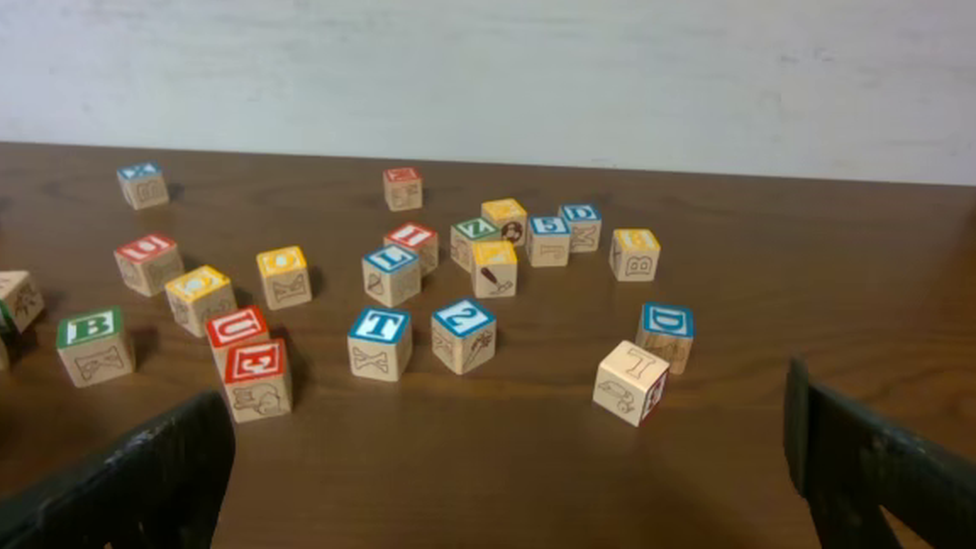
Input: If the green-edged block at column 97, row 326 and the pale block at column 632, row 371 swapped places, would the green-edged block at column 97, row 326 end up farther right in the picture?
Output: yes
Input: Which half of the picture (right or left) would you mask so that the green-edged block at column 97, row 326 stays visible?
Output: right
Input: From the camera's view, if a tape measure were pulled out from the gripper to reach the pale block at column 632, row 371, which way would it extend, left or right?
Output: right
